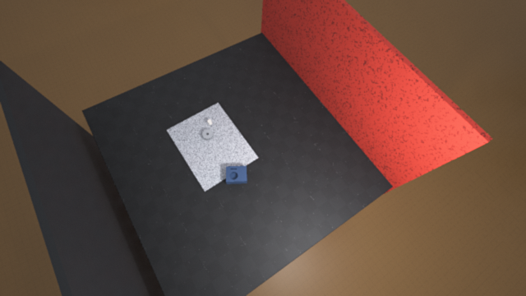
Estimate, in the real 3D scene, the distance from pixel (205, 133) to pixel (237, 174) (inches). 10 inches.
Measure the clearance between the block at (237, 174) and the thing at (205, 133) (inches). 6 inches.
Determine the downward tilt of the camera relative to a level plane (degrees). 66 deg.
